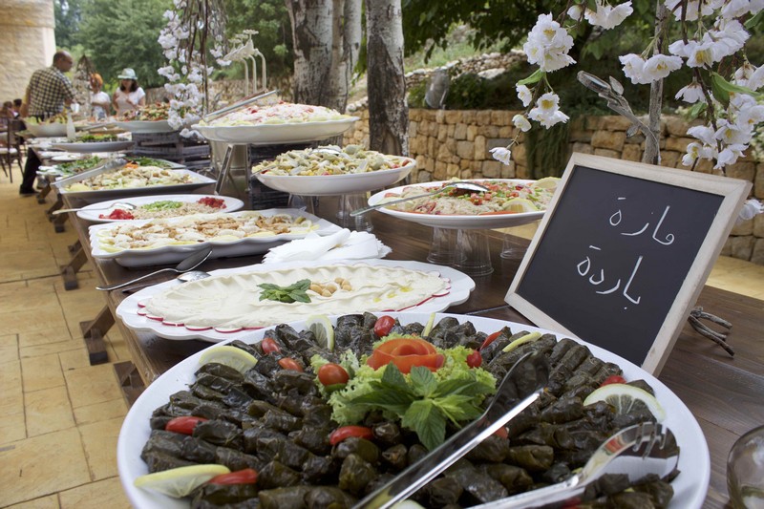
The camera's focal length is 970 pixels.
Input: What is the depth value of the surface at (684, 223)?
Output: 1.038 meters
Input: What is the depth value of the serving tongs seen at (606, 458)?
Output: 0.750 meters
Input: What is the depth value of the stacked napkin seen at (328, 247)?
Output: 1.466 meters
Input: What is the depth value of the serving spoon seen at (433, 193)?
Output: 1.580 meters
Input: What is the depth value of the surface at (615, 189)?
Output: 1.148 meters
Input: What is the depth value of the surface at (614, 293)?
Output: 1.087 meters
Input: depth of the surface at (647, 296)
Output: 1.047 meters
